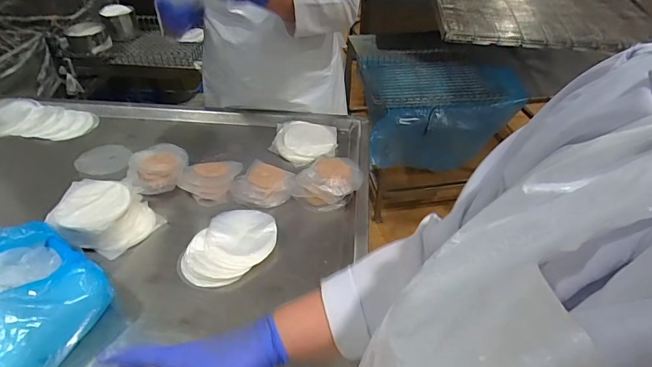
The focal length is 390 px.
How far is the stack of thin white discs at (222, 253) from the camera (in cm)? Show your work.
Edge pixels: (186, 280), (270, 215)
Actual size: about 19.6 cm
Apparent size = sqrt((270 - 186)^2 + (280 - 215)^2) = 106 px
Distance = focal length * actual size / apparent size = 390 * 19.6 / 106 = 72.1 cm
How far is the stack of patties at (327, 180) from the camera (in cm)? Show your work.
Edge pixels: (293, 184), (361, 183)
Actual size: about 14.6 cm
Apparent size = sqrt((361 - 293)^2 + (184 - 183)^2) = 68 px
Distance = focal length * actual size / apparent size = 390 * 14.6 / 68 = 83.7 cm
